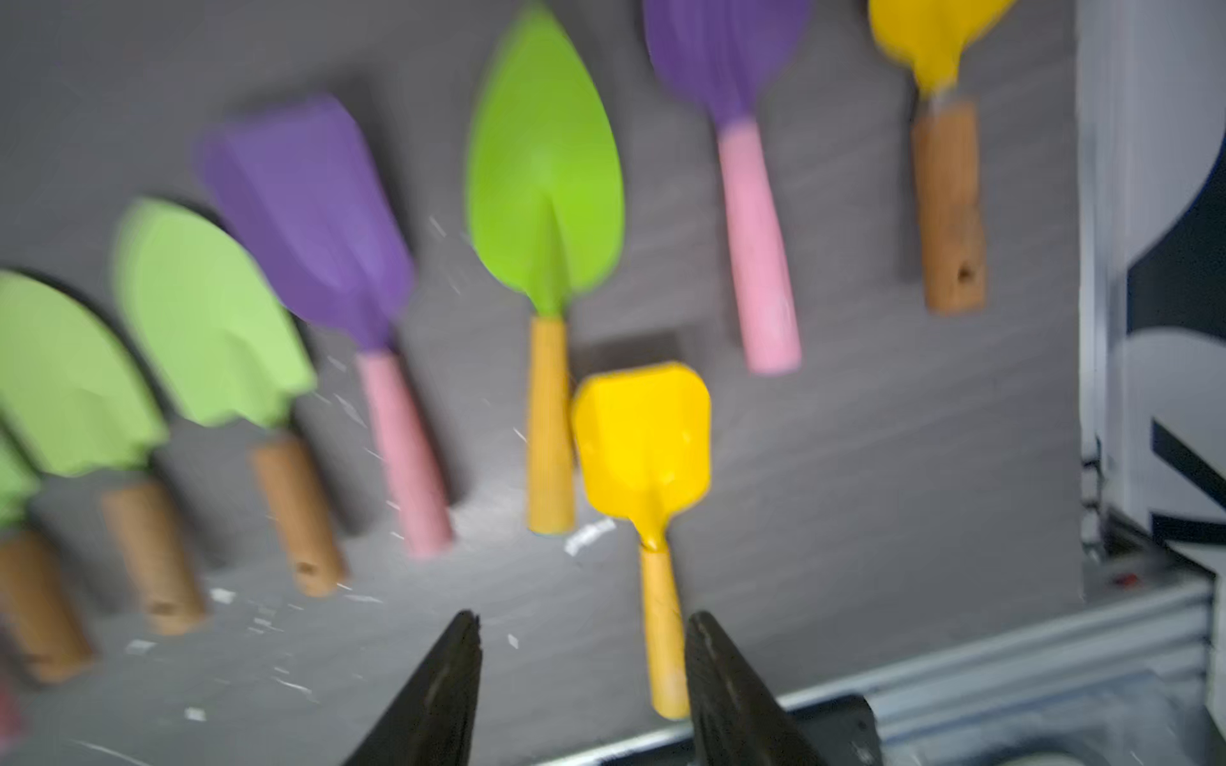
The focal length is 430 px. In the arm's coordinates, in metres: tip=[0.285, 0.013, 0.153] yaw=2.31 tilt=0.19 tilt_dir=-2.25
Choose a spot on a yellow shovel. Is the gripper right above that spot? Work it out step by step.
Yellow shovel: at (642, 436)
Where the gripper would land: (601, 431)
Gap right in the image ≈ 0.020 m
Gap up in the image ≈ -0.003 m
Image right, in the arm's axes = (cos(yaw), sin(yaw)) = (cos(2.31), sin(2.31)) = (-0.674, 0.739)
Image up, in the arm's axes = (-sin(yaw), cos(yaw)) = (-0.739, -0.674)
Move = gap right × image right + gap up × image up = 0.020 × (-0.674, 0.739) + (-0.003) × (-0.739, -0.674) = (-0.011, 0.017) m
Target = tip + move = (0.285, 0.013) + (-0.011, 0.017) = (0.274, 0.030) m
Distance to move = √((-0.011)² + 0.017²) = 0.02025 m
Lined up (within 0.02 m)? 0.02025 ≥ 0.02, so no
